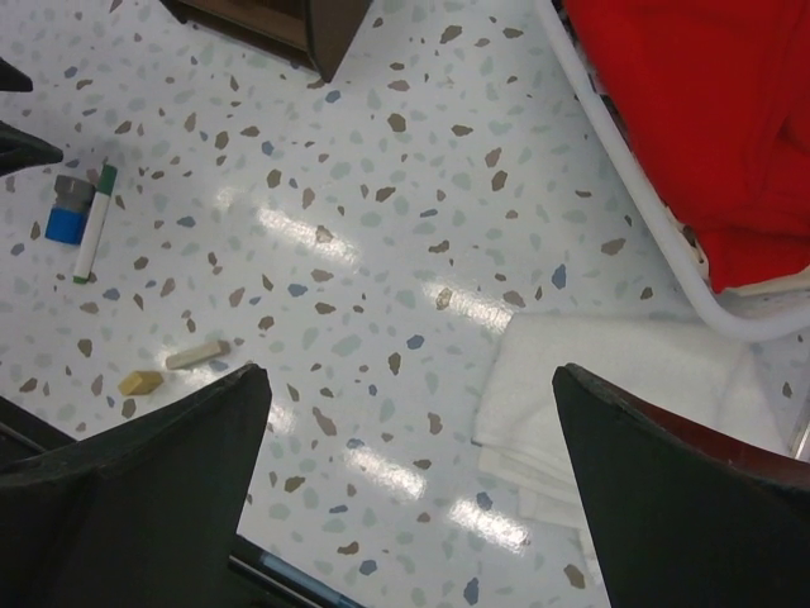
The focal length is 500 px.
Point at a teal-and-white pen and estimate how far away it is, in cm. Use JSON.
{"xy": [99, 205], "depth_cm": 49.4}
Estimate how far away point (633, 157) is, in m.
0.335
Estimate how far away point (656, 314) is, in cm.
42.0
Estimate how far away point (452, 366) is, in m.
0.437
